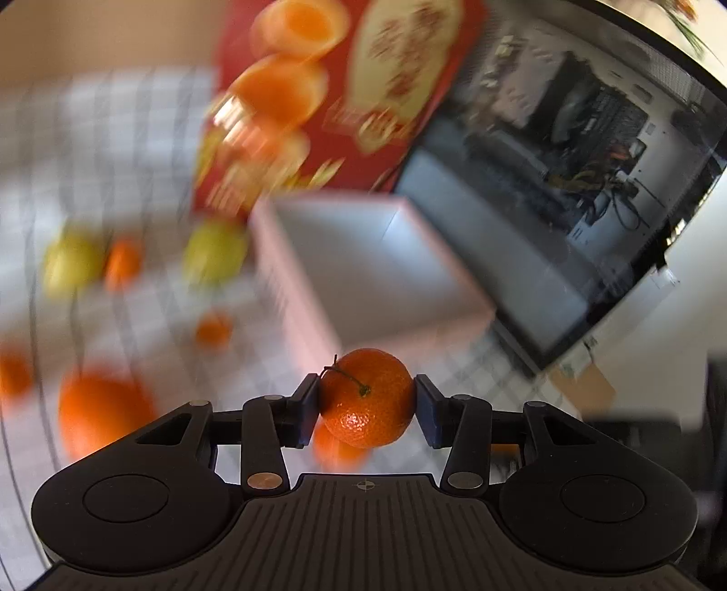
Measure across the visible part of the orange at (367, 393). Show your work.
Actual size ≈ 4.0 cm
Endpoints: (367, 348), (367, 448)
Size in pixels = 448 - 348 = 100 px
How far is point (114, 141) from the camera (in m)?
0.264
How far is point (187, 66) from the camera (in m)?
0.261
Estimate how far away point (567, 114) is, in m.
0.308
